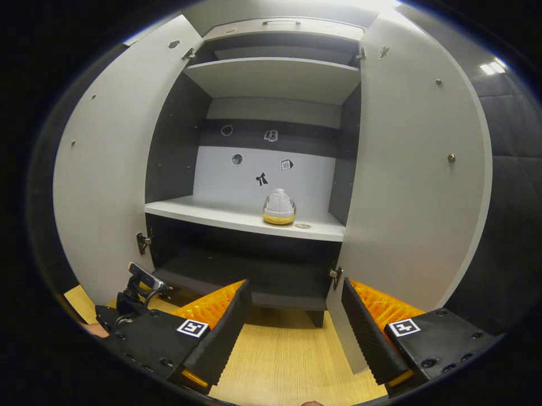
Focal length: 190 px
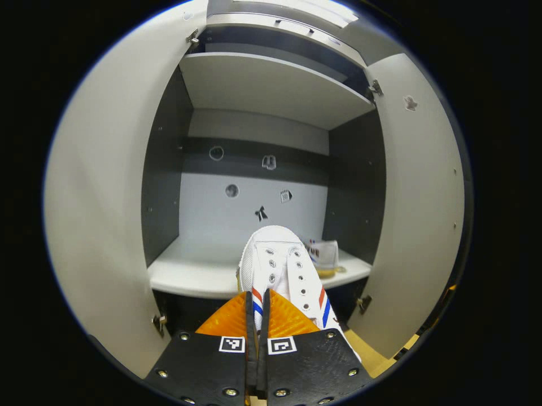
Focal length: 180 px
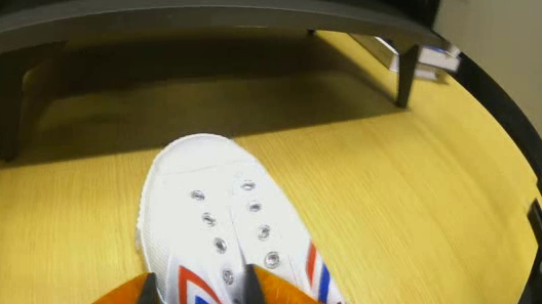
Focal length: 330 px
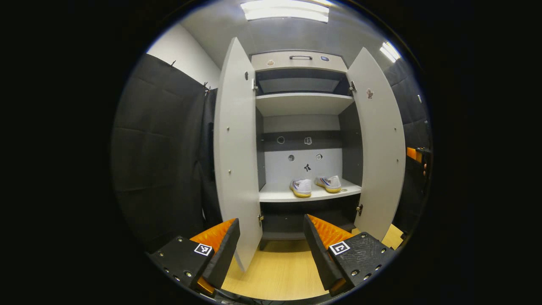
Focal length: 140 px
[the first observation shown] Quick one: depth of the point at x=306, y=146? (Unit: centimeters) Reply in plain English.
Maybe 55.6cm.
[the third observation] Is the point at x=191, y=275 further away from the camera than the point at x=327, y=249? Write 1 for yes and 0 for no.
0
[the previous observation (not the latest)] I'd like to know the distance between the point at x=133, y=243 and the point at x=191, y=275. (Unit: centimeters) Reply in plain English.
7.4cm or so.
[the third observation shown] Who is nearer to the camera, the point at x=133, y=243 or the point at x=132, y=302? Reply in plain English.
Looks like the point at x=132, y=302.
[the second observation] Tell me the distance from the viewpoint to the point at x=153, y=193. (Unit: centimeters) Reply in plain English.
Roughly 28.3cm from the viewpoint.
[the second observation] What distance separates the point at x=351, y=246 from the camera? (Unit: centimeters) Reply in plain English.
I'd estimate 43.5cm.
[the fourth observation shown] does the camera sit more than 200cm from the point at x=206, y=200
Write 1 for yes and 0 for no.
0
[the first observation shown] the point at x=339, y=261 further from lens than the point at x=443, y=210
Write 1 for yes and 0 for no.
1
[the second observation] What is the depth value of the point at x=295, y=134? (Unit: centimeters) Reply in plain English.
Around 55.6cm.
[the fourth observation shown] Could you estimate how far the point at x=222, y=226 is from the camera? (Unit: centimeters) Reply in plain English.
Roughly 12.2cm.
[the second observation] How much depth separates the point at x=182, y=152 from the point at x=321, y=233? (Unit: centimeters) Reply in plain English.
Close to 18.1cm.
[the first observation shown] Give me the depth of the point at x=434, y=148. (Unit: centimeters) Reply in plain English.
It's about 10.3cm away.
